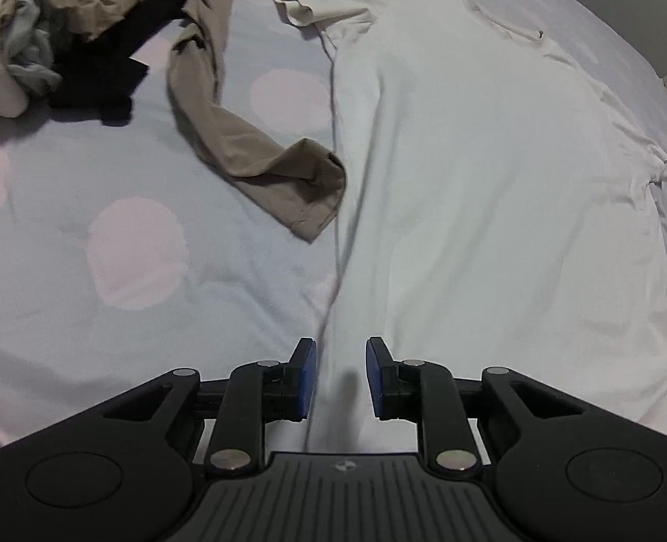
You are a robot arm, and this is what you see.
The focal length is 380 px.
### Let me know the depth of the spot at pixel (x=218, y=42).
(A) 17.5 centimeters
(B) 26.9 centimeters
B

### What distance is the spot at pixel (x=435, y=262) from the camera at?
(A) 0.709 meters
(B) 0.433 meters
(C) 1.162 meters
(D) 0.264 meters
D

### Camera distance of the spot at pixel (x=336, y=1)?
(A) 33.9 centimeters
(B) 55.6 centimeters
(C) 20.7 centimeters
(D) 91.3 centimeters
A

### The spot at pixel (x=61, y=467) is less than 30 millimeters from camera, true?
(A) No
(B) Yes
A

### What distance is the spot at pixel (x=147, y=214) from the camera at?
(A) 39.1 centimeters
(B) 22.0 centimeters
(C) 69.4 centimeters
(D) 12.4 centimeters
B

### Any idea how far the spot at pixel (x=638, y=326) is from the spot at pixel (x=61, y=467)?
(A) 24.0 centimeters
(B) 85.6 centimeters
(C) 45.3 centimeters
C

